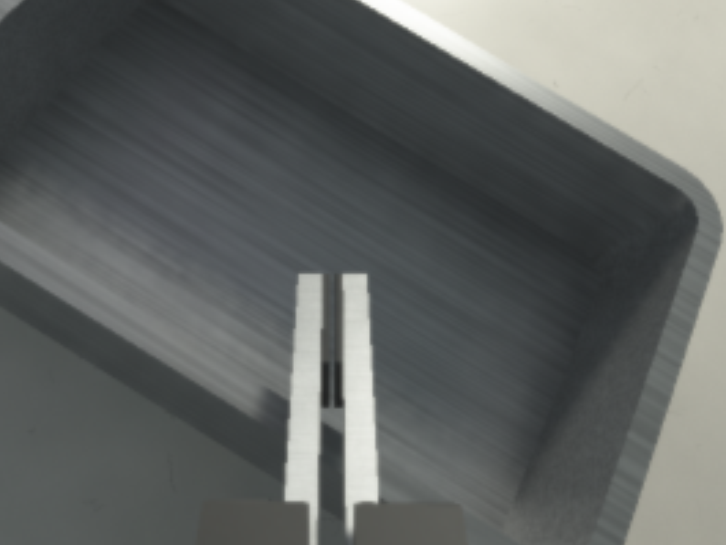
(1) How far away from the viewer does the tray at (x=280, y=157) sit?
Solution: The depth is 8.5 inches.
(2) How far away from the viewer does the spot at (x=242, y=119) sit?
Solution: The depth is 8.5 inches.
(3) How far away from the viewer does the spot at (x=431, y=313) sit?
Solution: The depth is 8.3 inches.
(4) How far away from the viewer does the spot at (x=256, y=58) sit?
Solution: The depth is 8.8 inches.
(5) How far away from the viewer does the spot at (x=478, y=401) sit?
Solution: The depth is 8.1 inches.
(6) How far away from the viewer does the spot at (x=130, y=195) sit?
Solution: The depth is 7.9 inches.
